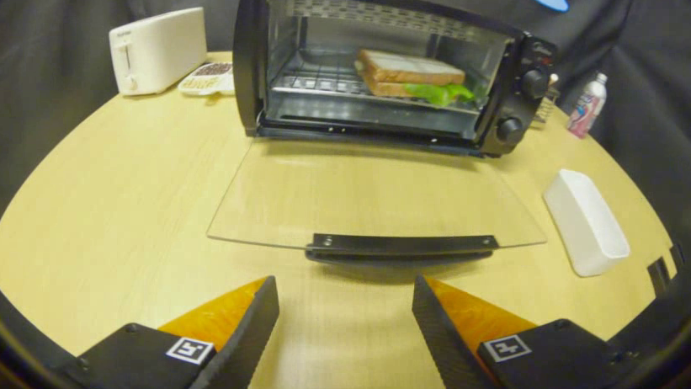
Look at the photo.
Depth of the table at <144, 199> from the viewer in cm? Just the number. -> 23
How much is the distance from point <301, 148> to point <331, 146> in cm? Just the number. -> 4
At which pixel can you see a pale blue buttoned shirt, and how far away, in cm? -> Not in frame
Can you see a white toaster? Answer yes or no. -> Yes
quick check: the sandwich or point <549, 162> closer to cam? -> sandwich
